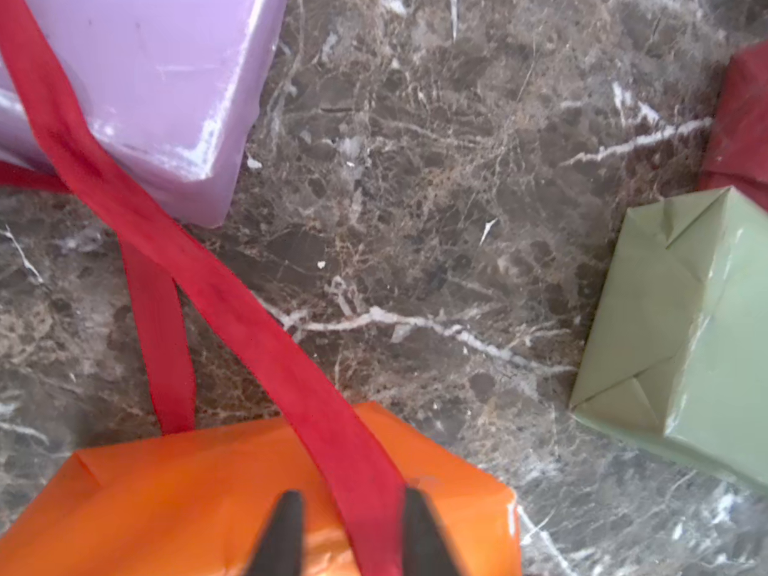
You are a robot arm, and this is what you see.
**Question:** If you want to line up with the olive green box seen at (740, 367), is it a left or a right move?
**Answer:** right

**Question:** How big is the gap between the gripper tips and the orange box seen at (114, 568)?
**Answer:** 5.5 centimeters

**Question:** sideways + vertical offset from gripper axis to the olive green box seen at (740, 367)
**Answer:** right by 20.0 centimeters / down by 4.7 centimeters

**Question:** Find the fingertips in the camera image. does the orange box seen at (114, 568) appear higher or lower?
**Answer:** lower

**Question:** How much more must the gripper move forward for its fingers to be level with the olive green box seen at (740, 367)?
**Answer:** 11.0 centimeters

